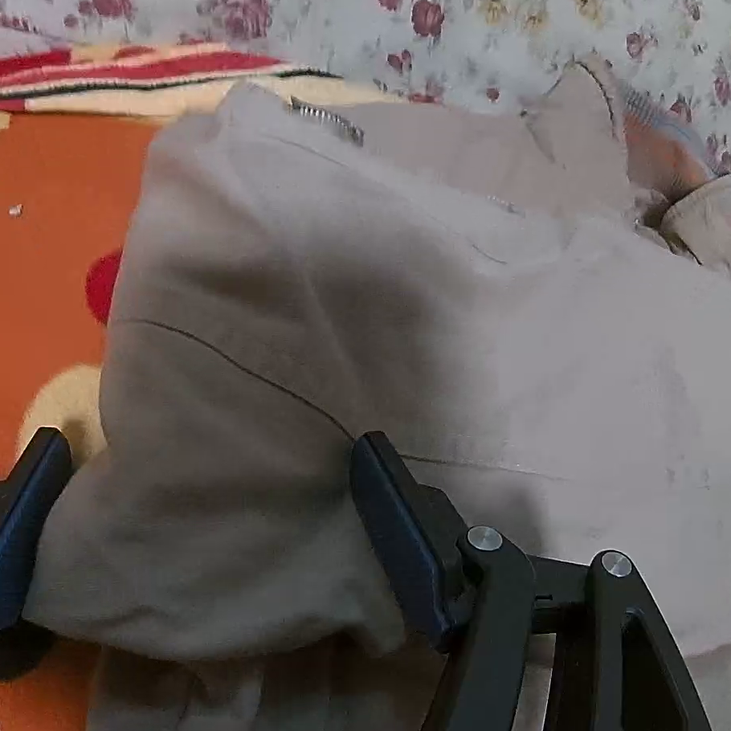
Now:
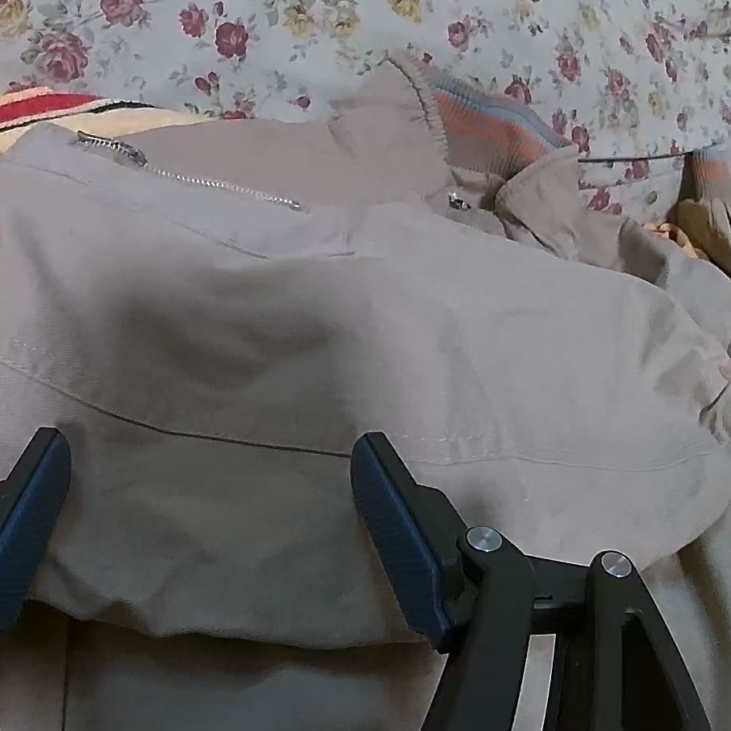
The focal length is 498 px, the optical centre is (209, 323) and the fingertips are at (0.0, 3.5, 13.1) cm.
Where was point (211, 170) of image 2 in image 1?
[420, 157]
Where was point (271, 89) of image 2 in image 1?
[462, 76]
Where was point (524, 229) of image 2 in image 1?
[689, 254]
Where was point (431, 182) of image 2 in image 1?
[623, 197]
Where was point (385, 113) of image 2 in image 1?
[579, 119]
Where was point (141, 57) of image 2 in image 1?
[331, 24]
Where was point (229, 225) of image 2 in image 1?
[464, 223]
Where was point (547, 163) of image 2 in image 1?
[713, 189]
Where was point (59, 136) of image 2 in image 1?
[269, 100]
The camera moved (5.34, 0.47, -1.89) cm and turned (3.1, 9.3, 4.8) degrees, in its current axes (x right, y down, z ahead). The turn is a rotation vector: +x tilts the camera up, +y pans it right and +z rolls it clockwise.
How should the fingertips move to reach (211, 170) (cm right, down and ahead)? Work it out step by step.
In image 1: (420, 157)
Lens distortion: too large to triangulate
Depth by eye ≈ 21.3 cm
Right of the camera ≈ 0.1 cm
Down from the camera ≈ -6.7 cm
Offset = (right, down, depth) - fingertips = (0.1, -6.7, 21.3) - (0.0, 3.5, 13.1) = (0.1, -10.2, 8.2) cm
Would closing now pinch that exact spot? no
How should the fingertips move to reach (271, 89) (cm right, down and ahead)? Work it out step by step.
In image 1: (462, 76)
Lens distortion: too large to triangulate
Depth by eye ≈ 26.6 cm
Right of the camera ≈ 3.6 cm
Down from the camera ≈ -13.6 cm
Offset = (right, down, depth) - fingertips = (3.6, -13.6, 26.6) - (0.0, 3.5, 13.1) = (3.6, -17.1, 13.5) cm
Would closing now pinch that exact spot? no
